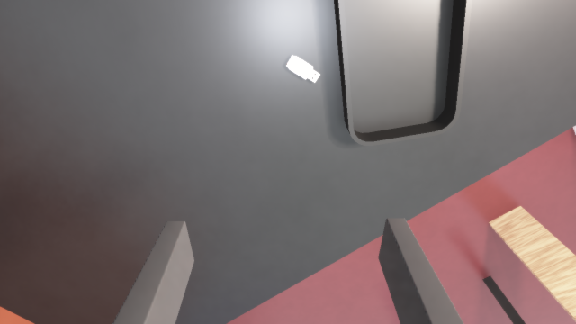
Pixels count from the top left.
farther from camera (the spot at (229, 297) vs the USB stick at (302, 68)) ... the spot at (229, 297)
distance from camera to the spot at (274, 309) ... 203 cm
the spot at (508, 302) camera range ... 177 cm
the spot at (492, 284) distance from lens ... 189 cm
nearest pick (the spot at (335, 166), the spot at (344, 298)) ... the spot at (335, 166)
